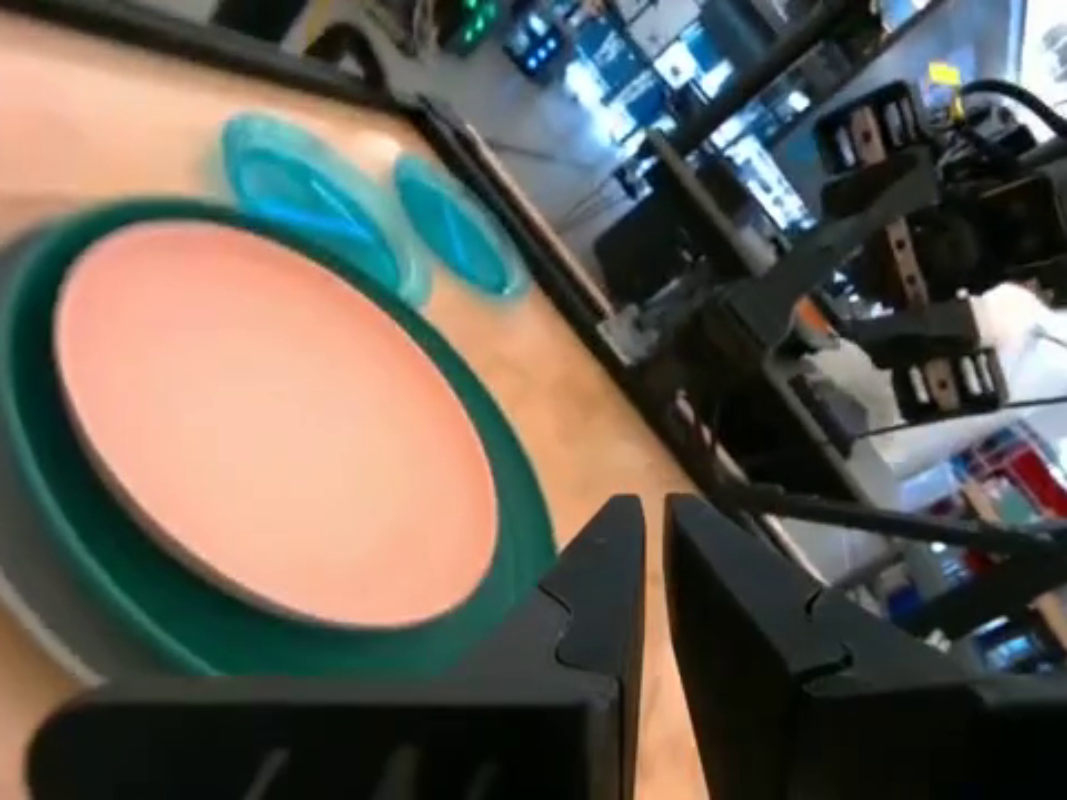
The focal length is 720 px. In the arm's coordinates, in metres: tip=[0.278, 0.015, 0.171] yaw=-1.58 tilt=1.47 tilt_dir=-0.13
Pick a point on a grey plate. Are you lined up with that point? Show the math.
Grey plate: pixel (87, 641)
Going straight down, the gripper lands: below the picture
Offset right in the picture: about -0.032 m
Offset up in the picture: about 0.056 m
Picture right, in the arm's axes = (cos(yaw), sin(yaw)) = (cos(-1.58), sin(-1.58)) = (-0.009, -1.000)
Picture up, in the arm's axes = (-sin(yaw), cos(yaw)) = (1.000, -0.009)
Move = offset right * picture right + offset up * picture up = -0.032 * (-0.009, -1.000) + 0.056 * (1.000, -0.009) = (0.056, 0.031) m
Target = tip + move = (0.278, 0.015) + (0.056, 0.031) = (0.334, 0.046) m
Distance to move = sqrt(0.056^2 + 0.031^2) = 0.064 m
Lined up (within 0.02 m)? 0.064 >= 0.02, so no
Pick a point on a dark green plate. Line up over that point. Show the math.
Dark green plate: pixel (214, 636)
Going straight down, the gripper lands: below the picture
Offset right in the picture: about -0.004 m
Offset up in the picture: about 0.072 m
Picture right, in the arm's axes = (cos(yaw), sin(yaw)) = (cos(-1.58), sin(-1.58)) = (-0.009, -1.000)
Picture up, in the arm's axes = (-sin(yaw), cos(yaw)) = (1.000, -0.009)
Move = offset right * picture right + offset up * picture up = -0.004 * (-0.009, -1.000) + 0.072 * (1.000, -0.009) = (0.072, 0.003) m
Target = tip + move = (0.278, 0.015) + (0.072, 0.003) = (0.350, 0.018) m
Distance to move = sqrt(0.072^2 + 0.003^2) = 0.072 m
Already lined up (within 0.02 m)? 0.072 >= 0.02, so no
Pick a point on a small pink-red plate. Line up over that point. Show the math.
Small pink-red plate: pixel (274, 425)
Going straight down, the gripper lands: below the picture
Offset right in the picture: about -0.027 m
Offset up in the picture: about 0.175 m
Picture right, in the arm's axes = (cos(yaw), sin(yaw)) = (cos(-1.58), sin(-1.58)) = (-0.009, -1.000)
Picture up, in the arm's axes = (-sin(yaw), cos(yaw)) = (1.000, -0.009)
Move = offset right * picture right + offset up * picture up = -0.027 * (-0.009, -1.000) + 0.175 * (1.000, -0.009) = (0.175, 0.025) m
Target = tip + move = (0.278, 0.015) + (0.175, 0.025) = (0.453, 0.040) m
Distance to move = sqrt(0.175^2 + 0.025^2) = 0.177 m
Already lined up (within 0.02 m)? 0.177 >= 0.02, so no
